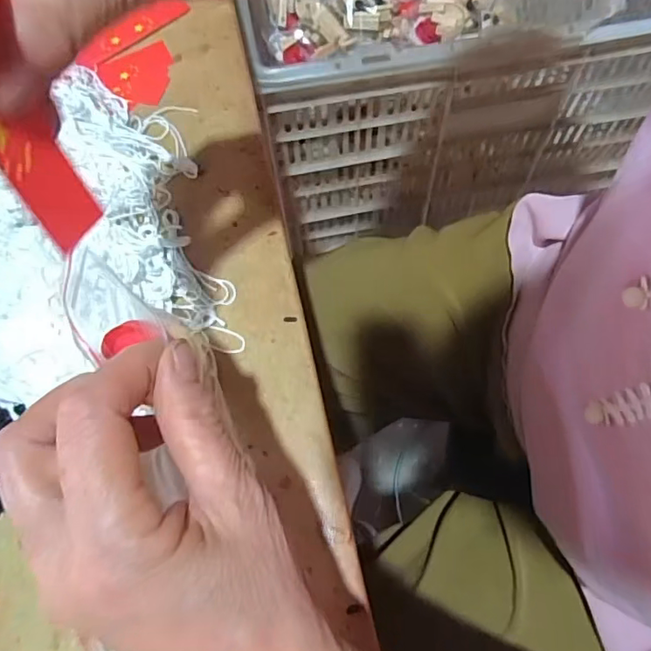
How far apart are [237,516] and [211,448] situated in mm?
24

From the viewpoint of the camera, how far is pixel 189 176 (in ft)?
1.188

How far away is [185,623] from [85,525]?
0.041 meters

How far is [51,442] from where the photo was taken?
0.574 ft

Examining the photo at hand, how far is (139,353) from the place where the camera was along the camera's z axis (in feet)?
0.606

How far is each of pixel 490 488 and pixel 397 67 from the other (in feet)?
1.372

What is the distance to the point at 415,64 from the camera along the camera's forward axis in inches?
19.98

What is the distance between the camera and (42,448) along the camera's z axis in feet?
0.566

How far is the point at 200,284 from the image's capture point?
0.332 meters

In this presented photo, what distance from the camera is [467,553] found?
1.307 feet

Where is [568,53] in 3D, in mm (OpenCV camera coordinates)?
(236, -264, 529)

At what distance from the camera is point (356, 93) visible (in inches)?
20.93

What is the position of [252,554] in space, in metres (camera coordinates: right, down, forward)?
(-0.023, 0.072, 0.171)

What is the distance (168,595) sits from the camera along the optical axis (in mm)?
156

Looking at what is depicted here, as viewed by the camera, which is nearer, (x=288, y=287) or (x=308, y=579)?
(x=308, y=579)

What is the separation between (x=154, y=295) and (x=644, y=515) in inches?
11.02

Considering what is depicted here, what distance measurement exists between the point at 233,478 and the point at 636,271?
21.2 centimetres

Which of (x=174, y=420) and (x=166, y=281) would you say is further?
(x=166, y=281)

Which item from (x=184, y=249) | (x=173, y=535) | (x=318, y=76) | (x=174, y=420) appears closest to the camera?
(x=173, y=535)

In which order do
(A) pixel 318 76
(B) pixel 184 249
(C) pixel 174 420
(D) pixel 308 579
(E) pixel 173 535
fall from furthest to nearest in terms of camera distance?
1. (A) pixel 318 76
2. (B) pixel 184 249
3. (D) pixel 308 579
4. (C) pixel 174 420
5. (E) pixel 173 535

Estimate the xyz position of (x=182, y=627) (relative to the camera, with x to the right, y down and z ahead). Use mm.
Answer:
(-42, 88, 158)

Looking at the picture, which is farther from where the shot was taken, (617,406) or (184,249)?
(184,249)

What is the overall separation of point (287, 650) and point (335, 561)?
10.3 centimetres
